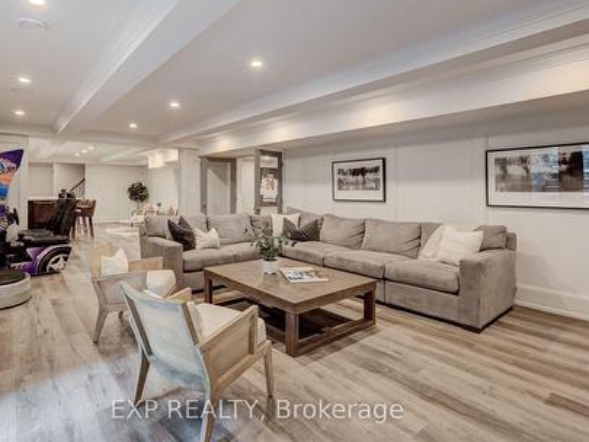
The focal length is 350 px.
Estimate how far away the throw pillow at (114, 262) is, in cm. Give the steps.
Edges: (100, 262), (128, 262)
Physical size ≈ 25.0 cm
Size in the image = 128 - 100 = 28 px
Depth = focal length × physical size / size in the image = 350 × 25.0 / 28 = 312.5 cm
